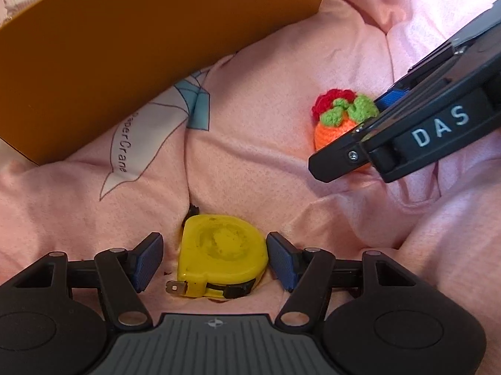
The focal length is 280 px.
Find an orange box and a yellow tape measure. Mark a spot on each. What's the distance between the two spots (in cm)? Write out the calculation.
Orange box: pixel (147, 48), depth ≈ 14.9 cm
Yellow tape measure: pixel (222, 256), depth ≈ 14.1 cm
Gap in the image plane ≈ 12.6 cm
Depth gap = 14.9 - 14.1 = 0.8 cm
Distance = √(gap in the image plane² + depth gap²) = √(12.6² + 0.8²) = 12.6 cm
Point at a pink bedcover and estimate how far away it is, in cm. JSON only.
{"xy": [28, 206], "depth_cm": 13.4}
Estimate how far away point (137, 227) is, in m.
0.162
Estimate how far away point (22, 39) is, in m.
0.090
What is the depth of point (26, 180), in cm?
14.5
